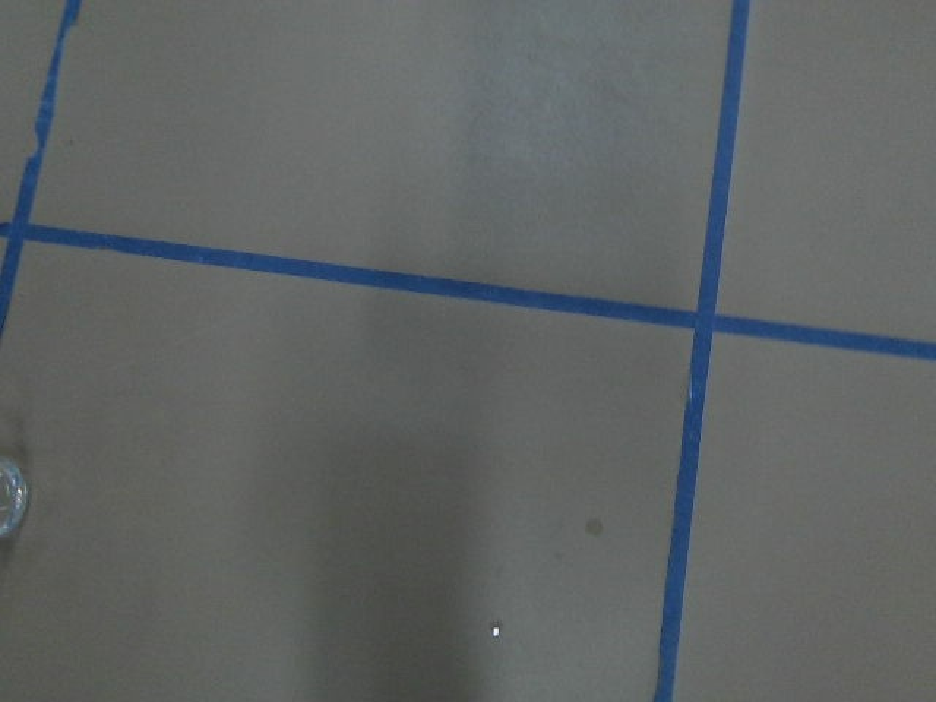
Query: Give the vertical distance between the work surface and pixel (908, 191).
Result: 0.0 cm.
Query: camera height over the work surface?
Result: 37.7 cm.
